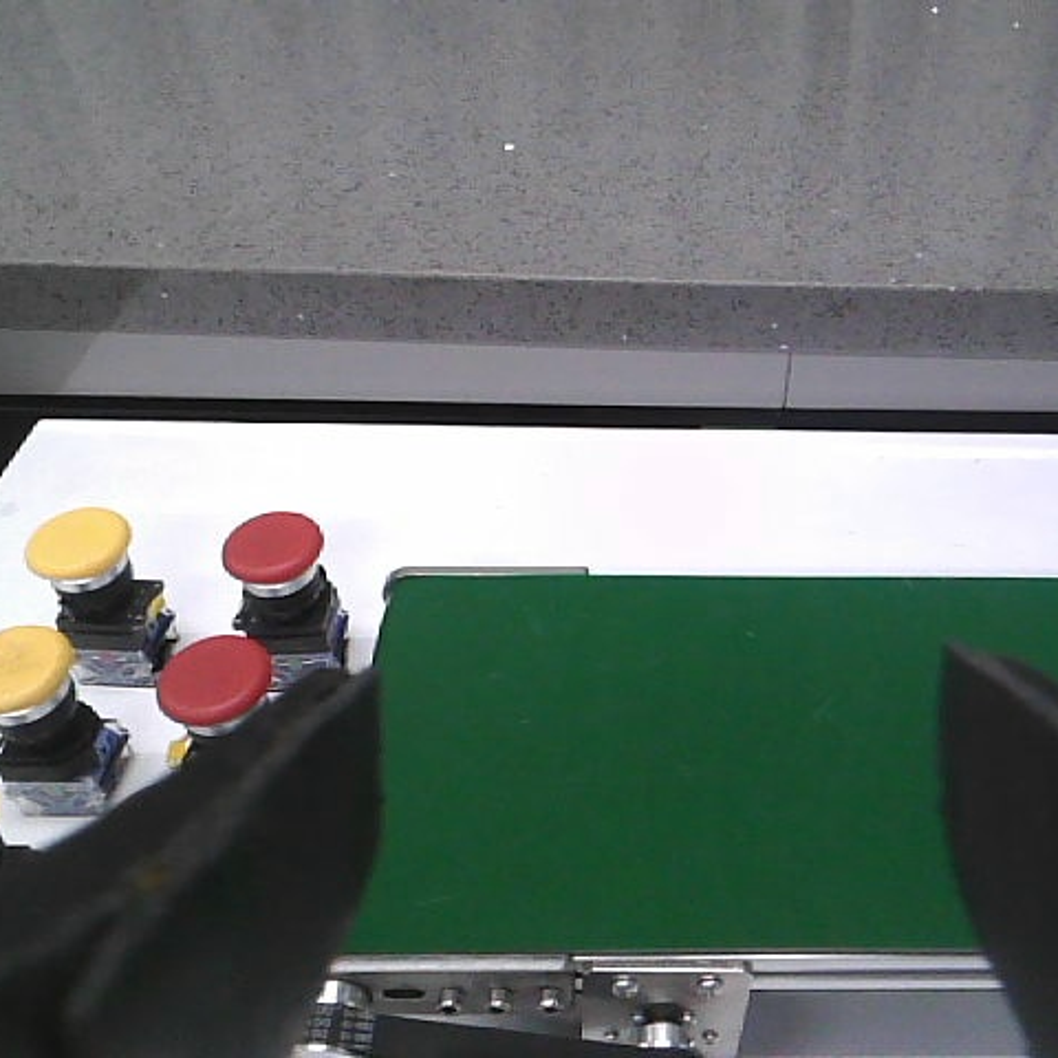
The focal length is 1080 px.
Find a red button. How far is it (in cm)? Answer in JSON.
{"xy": [270, 549], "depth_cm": 42.5}
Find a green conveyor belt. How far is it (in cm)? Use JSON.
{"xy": [638, 761], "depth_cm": 36.3}
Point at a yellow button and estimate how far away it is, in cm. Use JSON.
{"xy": [16, 671], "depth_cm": 37.8}
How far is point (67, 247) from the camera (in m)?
0.55
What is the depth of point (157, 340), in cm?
57.8
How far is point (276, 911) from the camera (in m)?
0.08
